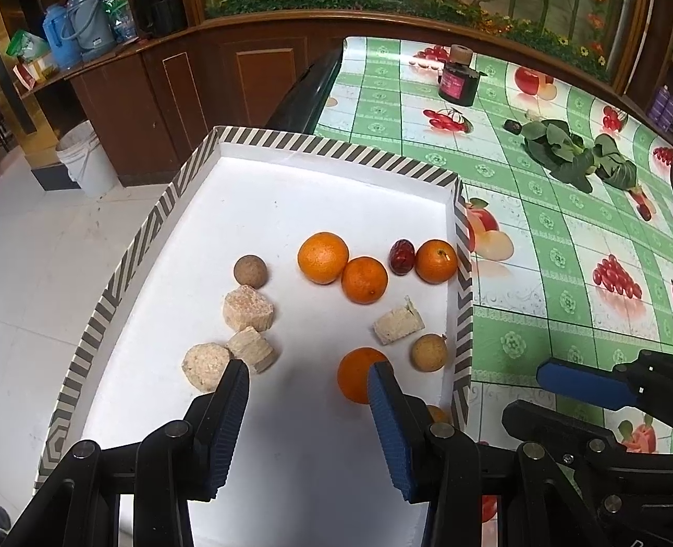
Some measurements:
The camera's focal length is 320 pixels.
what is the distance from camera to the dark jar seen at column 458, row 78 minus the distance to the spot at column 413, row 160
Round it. 5 in.
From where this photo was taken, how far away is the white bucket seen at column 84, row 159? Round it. Depth: 47 in.
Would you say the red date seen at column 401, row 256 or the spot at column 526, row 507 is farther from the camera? The red date seen at column 401, row 256 is farther.
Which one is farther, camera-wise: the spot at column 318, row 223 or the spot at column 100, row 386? The spot at column 318, row 223.
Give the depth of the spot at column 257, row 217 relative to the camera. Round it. Somewhere near 10 in.
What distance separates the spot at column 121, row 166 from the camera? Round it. About 51 in.
